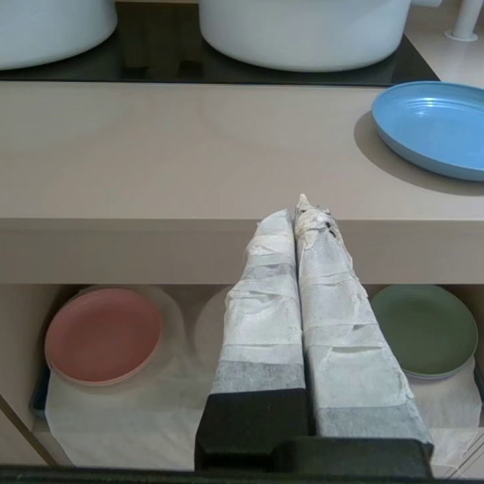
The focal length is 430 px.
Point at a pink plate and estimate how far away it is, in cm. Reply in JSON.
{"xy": [103, 335], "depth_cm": 75.4}
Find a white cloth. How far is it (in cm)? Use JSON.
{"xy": [128, 417], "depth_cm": 69.3}
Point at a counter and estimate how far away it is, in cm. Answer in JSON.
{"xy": [95, 169], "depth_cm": 42.1}
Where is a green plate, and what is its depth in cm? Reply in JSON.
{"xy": [424, 328], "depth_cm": 76.8}
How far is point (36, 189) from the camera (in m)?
0.395
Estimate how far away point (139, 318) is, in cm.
78.4
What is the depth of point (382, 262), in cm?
42.0
